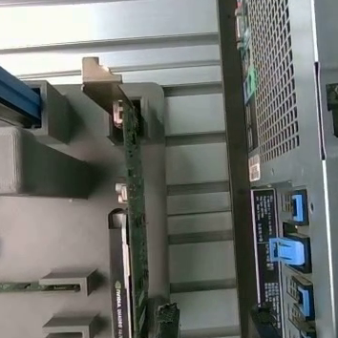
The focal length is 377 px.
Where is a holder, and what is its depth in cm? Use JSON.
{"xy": [71, 168], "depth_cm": 25.3}
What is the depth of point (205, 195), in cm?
30.6
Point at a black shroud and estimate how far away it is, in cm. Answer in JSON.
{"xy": [119, 281], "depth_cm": 22.7}
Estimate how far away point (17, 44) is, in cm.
30.2
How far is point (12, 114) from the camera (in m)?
0.232
